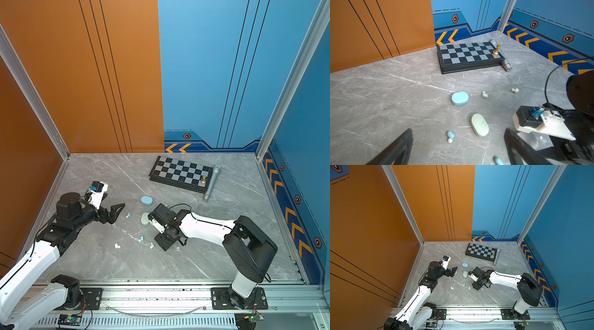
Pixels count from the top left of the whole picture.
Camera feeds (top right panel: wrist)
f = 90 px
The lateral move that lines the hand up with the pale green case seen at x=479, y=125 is 0.063 m right.
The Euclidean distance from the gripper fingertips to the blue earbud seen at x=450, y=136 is 0.187 m.
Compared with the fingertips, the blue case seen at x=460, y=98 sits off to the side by 0.008 m right.
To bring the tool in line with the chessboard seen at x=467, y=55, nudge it right.
